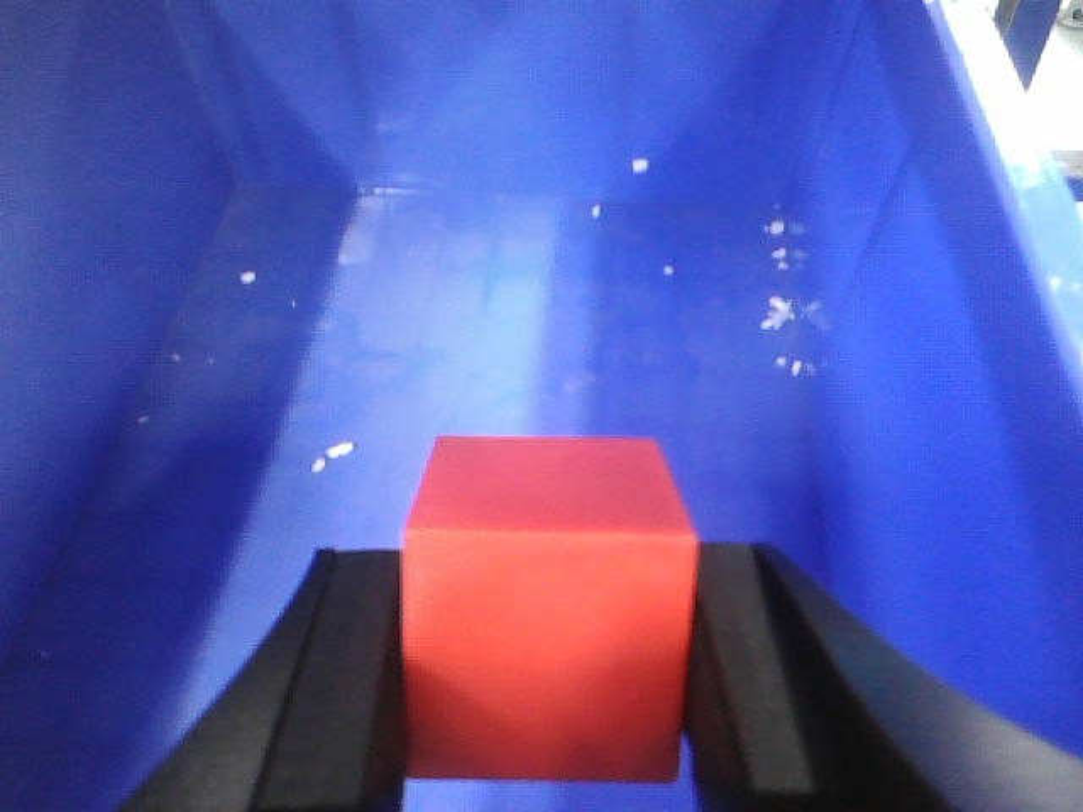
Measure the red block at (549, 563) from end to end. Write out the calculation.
Physical span: about 4.7 cm
Edge pixels: (546, 779), (552, 439)
Apparent span = sqrt((552 - 546)^2 + (779 - 439)^2) = 340 px
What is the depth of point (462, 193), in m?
0.467
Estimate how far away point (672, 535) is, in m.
0.099
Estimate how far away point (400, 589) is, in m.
0.103
